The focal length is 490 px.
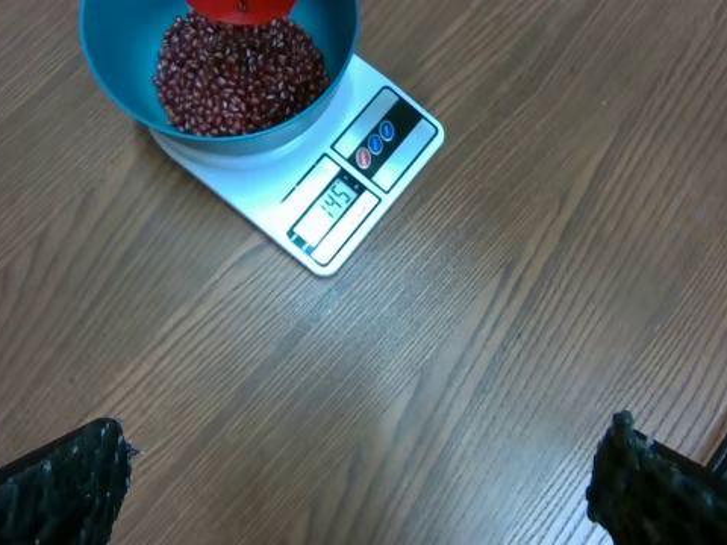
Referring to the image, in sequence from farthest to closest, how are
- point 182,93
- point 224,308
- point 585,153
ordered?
point 585,153 > point 224,308 > point 182,93

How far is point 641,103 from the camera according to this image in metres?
0.41

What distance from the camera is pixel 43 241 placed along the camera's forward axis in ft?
1.20

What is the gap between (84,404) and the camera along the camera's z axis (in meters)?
0.35

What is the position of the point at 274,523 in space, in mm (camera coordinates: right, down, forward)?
(-61, 174, 340)

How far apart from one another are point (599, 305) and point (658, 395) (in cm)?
8.0

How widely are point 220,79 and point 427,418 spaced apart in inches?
10.96

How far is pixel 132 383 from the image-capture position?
1.152 feet

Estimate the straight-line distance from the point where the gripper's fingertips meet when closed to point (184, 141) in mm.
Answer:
250

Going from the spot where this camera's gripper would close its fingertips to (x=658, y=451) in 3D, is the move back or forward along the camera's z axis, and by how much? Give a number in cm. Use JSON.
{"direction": "back", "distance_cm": 1.7}

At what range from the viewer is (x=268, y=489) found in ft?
1.13

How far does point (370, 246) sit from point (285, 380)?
0.12 meters

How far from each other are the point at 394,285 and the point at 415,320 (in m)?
0.03

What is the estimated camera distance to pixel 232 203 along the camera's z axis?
357mm

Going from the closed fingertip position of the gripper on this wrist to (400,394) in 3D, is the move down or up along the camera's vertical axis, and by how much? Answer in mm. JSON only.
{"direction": "down", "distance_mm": 55}

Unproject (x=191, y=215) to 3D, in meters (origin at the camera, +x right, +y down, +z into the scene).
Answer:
(-0.131, -0.043, 0.376)

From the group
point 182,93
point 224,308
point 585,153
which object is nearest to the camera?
point 182,93

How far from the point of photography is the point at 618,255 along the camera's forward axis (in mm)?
387

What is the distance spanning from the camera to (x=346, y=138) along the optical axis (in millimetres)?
370

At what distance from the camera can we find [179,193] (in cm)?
37.9

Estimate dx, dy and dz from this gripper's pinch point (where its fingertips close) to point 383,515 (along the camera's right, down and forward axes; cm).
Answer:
(1.4, 13.7, 24.9)

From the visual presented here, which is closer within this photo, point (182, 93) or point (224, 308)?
point (182, 93)

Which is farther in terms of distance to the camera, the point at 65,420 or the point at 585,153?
the point at 585,153

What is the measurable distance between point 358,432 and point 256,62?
0.881 ft

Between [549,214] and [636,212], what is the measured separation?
0.241 ft

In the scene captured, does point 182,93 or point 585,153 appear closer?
point 182,93

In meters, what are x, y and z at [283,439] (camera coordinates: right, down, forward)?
(-0.057, 0.119, 0.350)
